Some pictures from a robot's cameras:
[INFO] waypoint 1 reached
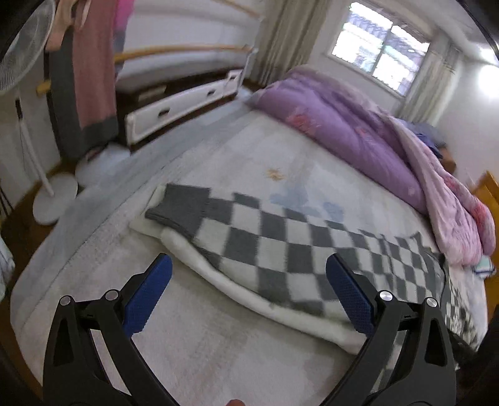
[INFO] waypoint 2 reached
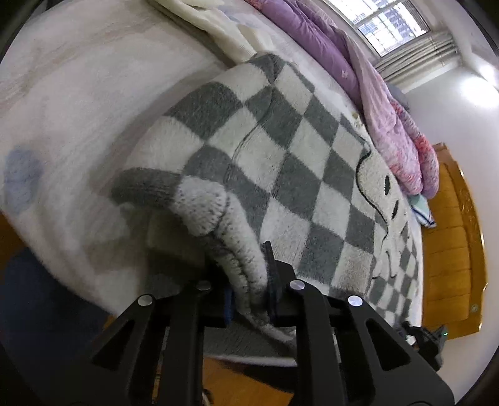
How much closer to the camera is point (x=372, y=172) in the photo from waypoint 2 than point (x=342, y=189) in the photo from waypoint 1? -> 10 in
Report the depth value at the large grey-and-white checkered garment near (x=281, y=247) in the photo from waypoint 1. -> about 10 in
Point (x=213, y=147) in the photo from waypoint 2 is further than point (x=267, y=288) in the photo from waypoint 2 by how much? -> about 1 in
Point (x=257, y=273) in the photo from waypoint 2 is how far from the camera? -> about 3 in
